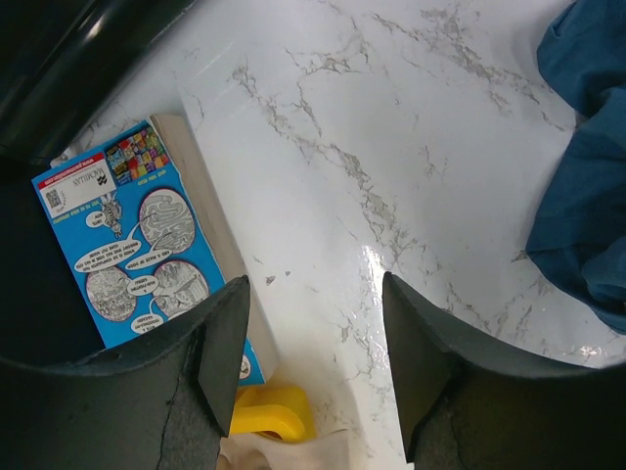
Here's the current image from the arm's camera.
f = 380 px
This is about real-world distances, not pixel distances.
Give an estimate of the distance between the point at (445, 253) and the point at (104, 128).
0.268 metres

The point at (327, 376) — depth?
0.291 metres

What is the distance between the camera and the point at (581, 238)?
0.226 metres

The point at (505, 283): more than 0.5 metres from the lens or not?
no

Distance from the point at (505, 283) to the point at (402, 400)?
0.166 metres

